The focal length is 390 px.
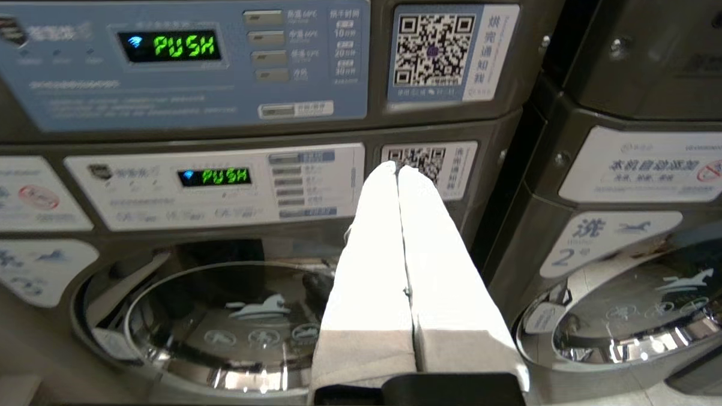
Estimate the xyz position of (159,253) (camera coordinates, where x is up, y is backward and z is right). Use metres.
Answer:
(-0.065, -0.497, -0.256)

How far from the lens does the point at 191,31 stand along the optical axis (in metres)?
0.287

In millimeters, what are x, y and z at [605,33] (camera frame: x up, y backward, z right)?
(154, -356, 223)

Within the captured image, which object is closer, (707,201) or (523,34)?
(523,34)

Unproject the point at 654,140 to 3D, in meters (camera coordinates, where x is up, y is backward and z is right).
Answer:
(0.066, -0.410, 0.308)

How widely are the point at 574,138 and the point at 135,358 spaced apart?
2.515 ft

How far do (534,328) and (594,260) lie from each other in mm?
214

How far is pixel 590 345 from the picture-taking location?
805 millimetres

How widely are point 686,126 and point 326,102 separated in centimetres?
36.6

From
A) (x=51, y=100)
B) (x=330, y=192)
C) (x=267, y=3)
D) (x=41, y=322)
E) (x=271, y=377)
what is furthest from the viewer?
(x=271, y=377)

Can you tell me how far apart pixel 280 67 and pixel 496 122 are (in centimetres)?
21.4

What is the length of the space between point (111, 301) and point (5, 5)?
42.9 cm

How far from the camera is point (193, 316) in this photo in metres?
0.629

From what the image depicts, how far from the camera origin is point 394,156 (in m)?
0.402

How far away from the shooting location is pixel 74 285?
0.522 meters

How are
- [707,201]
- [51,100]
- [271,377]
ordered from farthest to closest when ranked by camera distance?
1. [271,377]
2. [707,201]
3. [51,100]

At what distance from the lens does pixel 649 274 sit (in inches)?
25.18

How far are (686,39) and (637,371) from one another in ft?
3.109

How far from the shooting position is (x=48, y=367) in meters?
0.728

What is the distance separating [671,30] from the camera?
325 millimetres

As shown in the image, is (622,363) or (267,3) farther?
(622,363)

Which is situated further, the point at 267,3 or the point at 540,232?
the point at 540,232

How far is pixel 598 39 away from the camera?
1.192 ft
